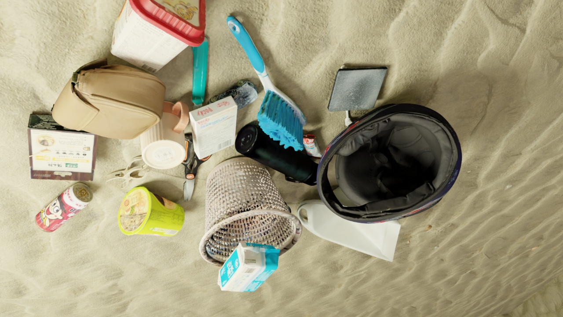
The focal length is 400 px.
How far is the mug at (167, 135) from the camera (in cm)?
75.9
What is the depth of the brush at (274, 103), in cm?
77.5
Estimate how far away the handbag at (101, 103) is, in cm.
66.3
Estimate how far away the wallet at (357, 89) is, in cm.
84.9
